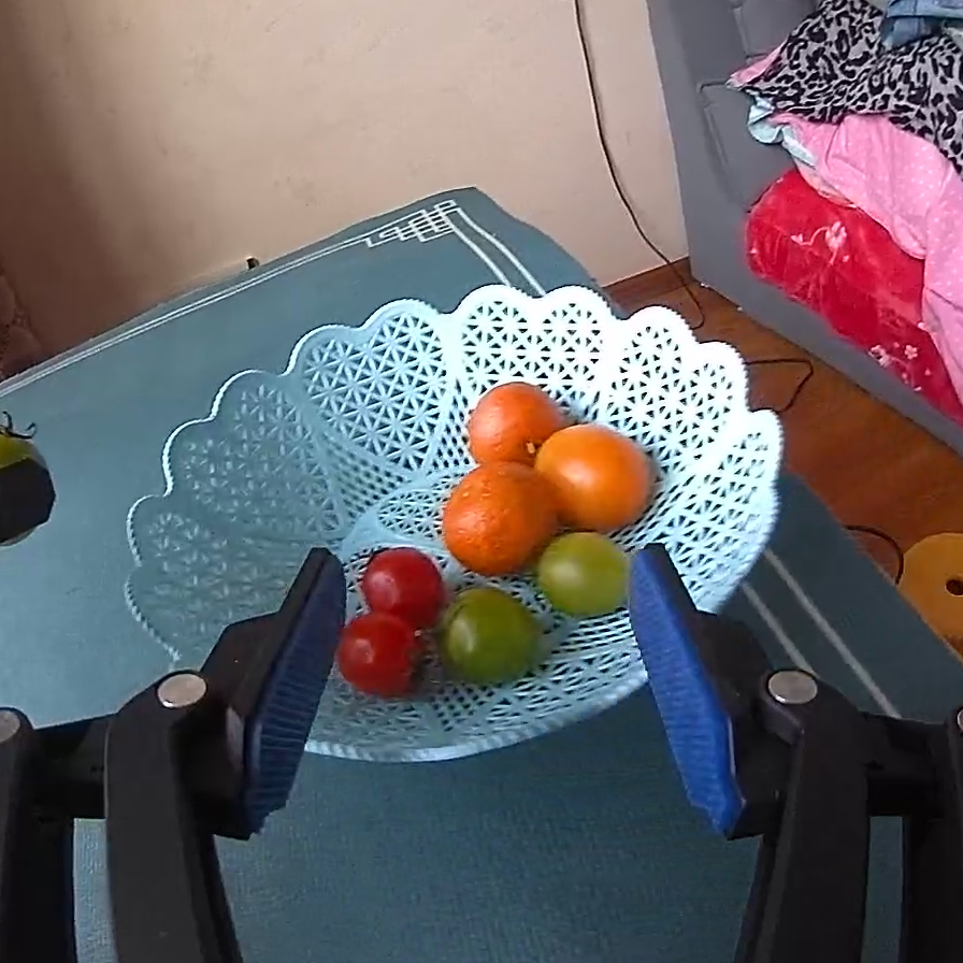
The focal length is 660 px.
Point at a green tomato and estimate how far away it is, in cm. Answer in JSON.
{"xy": [586, 572], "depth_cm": 19.1}
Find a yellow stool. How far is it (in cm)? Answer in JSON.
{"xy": [956, 581], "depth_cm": 71.3}
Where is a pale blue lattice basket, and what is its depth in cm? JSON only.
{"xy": [346, 450], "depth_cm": 28.0}
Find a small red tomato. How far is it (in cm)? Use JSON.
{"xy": [400, 581], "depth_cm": 19.7}
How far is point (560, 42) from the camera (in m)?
1.442
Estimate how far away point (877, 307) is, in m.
1.105
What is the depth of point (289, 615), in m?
0.093
